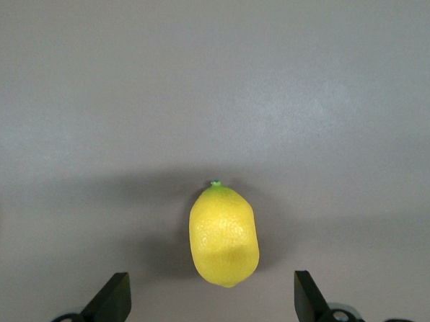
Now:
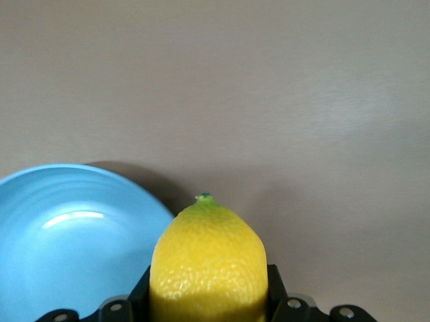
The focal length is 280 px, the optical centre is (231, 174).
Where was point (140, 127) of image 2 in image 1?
out of view
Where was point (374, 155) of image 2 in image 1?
[89, 118]
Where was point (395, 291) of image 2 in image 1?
[105, 223]
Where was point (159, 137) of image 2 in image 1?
out of view
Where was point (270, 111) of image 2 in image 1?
[11, 79]
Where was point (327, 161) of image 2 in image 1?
[54, 121]
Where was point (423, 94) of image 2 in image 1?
[124, 74]
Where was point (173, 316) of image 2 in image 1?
moved
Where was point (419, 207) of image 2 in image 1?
[121, 160]
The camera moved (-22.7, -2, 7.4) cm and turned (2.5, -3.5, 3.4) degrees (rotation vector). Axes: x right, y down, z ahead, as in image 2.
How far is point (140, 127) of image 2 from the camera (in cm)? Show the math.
Same point in image 1: out of view, so can't triangulate
Depth by eye ≈ 21.4 cm
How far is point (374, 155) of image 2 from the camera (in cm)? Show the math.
Same point in image 1: (89, 118)
Lens distortion: small
With the camera's turn undone = (89, 118) rotated by (-2.5, 3.5, -3.4) degrees = (108, 140)
Disparity in x = 108 − 374 = -266 px
Pixels from centre = 108 − 231 = -123 px
Depth = (focal length × move right − pixels from centre × move ahead) ÷ disparity = (280 × (-22.7) − (-123) × 7.4) ÷ (-266) = (-6356 − (-910.2)) ÷ (-266) = -5445.8 ÷ (-266) = 20.5 cm
